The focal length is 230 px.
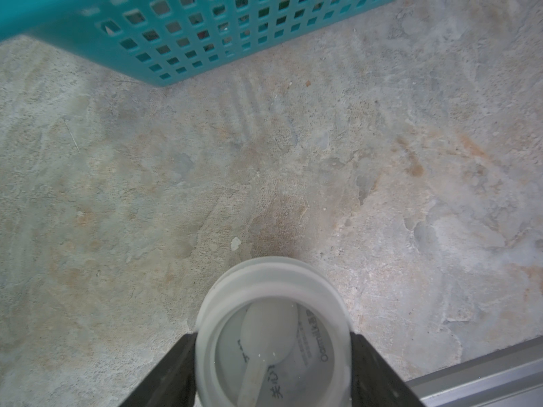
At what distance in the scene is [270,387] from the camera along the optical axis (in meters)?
0.083

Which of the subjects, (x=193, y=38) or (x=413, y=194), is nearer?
(x=193, y=38)

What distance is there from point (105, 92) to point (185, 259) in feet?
0.396

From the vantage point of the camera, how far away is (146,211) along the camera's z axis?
0.159 meters

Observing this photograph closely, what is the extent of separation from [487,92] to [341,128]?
0.101 metres

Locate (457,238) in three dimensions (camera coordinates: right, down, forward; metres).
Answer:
(0.129, 0.023, 0.155)

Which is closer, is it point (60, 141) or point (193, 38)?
point (193, 38)

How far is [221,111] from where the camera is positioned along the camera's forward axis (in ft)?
0.518

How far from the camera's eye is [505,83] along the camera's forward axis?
0.154 meters

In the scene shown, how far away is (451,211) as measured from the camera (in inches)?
6.09

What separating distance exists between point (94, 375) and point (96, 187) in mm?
124

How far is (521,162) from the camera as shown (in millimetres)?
154

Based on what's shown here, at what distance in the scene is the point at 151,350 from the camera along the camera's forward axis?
158mm

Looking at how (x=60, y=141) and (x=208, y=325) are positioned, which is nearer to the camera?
(x=208, y=325)

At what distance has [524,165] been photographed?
0.505ft

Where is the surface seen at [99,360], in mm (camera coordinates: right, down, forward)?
(-121, 104, 159)

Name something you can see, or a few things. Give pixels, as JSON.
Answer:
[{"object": "yogurt cup", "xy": [273, 302]}]

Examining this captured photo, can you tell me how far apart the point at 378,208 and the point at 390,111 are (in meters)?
0.062
